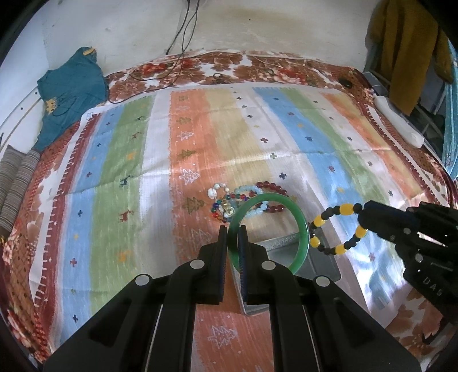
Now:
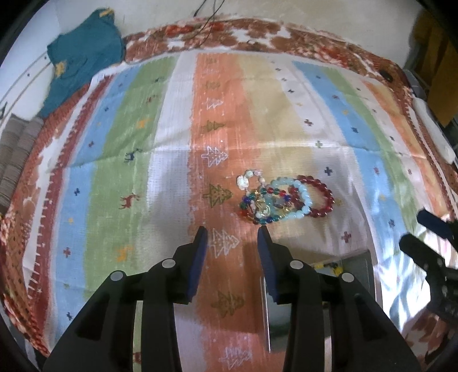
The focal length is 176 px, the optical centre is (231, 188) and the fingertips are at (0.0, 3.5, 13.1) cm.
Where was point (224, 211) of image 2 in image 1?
[199, 215]
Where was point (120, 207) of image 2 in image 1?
[119, 221]
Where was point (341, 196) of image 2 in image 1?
[296, 193]
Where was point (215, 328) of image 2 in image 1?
[201, 308]
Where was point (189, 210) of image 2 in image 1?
[172, 217]
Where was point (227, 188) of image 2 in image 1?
[200, 198]
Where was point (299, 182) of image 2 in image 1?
[256, 187]
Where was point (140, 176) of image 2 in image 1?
[133, 196]
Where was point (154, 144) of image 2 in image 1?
[142, 171]
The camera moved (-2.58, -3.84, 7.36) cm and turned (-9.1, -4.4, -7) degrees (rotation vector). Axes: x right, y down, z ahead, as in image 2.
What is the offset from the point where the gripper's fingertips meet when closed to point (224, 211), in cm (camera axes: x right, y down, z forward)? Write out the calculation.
Same point in image 1: (199, 215)
Lens distortion: small
Without the rotation = (199, 215) rotated by (9.1, 4.4, 7) degrees = (212, 184)
Disparity in y = 184 − 211 = -27 px
Pixels from centre = 184 − 188 = -4 px
Depth = (focal length × move down − pixels from centre × move ahead) ÷ disparity = (176 × (-3.84) − (-4) × 7.36) ÷ (-27) = (-675.84 − (-29.44)) ÷ (-27) = -646.4 ÷ (-27) = 23.9 cm
Right of the camera = (x − centre x) × depth ÷ focal length = (224 − 231) × 23.9 ÷ 176 = -1.0 cm
Down from the camera = (y − centre y) × depth ÷ focal length = (211 − 188) × 23.9 ÷ 176 = 3.1 cm
Offset = (right, down, depth) − fingertips = (-1.0, 3.1, 23.9) − (0.0, 3.5, 13.1) = (-1.0, -0.4, 10.8) cm
Would the fingertips close on that exact spot? no
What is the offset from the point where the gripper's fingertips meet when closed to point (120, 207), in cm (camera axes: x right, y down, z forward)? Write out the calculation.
Same point in image 1: (119, 221)
Lens distortion: large, but it has little effect on this depth
Without the rotation = (119, 221) rotated by (9.1, 4.4, 7) degrees = (137, 180)
Disparity in y = 180 − 207 = -27 px
Pixels from centre = 180 − 188 = -8 px
Depth = (focal length × move down − pixels from centre × move ahead) ÷ disparity = (176 × (-3.84) − (-8) × 7.36) ÷ (-27) = (-675.84 − (-58.88)) ÷ (-27) = -616.96 ÷ (-27) = 22.9 cm
Right of the camera ≈ -16.9 cm
Down from the camera ≈ 2.8 cm
Offset = (right, down, depth) − fingertips = (-16.9, 2.8, 22.9) − (0.0, 3.5, 13.1) = (-16.9, -0.7, 9.8) cm
Would the fingertips close on that exact spot? no
